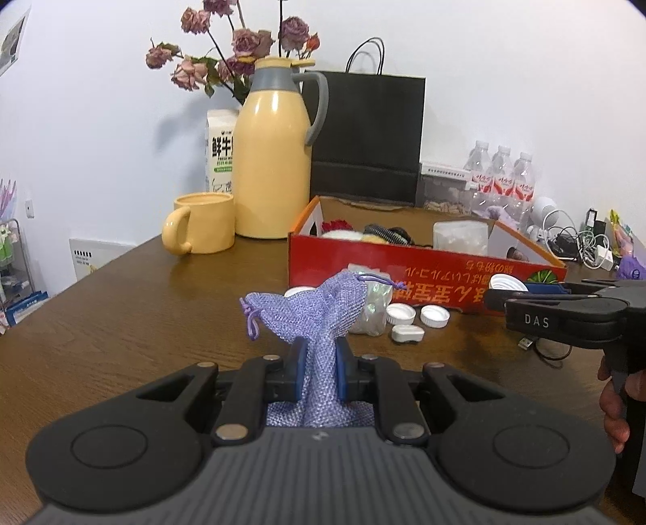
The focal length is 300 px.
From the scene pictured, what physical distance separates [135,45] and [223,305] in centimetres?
92.8

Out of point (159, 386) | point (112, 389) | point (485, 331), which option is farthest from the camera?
point (485, 331)

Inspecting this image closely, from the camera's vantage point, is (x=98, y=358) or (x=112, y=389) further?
(x=98, y=358)

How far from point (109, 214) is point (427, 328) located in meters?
1.037

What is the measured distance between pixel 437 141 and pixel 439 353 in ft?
1.859

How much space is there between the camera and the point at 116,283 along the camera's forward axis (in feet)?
1.036

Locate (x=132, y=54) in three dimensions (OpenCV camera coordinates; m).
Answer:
(-0.589, -0.673, 0.617)

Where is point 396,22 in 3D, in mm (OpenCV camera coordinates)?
(179, -588, 522)

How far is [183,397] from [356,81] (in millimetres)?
620

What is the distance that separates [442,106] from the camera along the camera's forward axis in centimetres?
59.2

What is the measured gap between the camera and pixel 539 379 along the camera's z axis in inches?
7.87

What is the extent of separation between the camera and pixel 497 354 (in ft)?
0.777

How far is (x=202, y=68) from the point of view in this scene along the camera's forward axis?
450 mm

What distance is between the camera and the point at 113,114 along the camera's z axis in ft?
2.312

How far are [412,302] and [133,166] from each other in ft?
2.933

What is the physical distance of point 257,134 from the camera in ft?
1.410

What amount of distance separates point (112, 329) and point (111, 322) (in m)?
0.014

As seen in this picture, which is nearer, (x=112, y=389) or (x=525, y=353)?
(x=112, y=389)

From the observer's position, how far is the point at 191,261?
39.4 cm

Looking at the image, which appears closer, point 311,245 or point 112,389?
point 112,389

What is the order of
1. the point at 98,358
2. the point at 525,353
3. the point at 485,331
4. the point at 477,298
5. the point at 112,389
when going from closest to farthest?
1. the point at 112,389
2. the point at 98,358
3. the point at 525,353
4. the point at 485,331
5. the point at 477,298

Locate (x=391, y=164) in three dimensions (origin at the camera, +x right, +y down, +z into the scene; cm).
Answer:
(14.0, -21.0, 56.2)

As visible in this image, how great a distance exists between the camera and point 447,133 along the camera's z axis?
24.20 inches
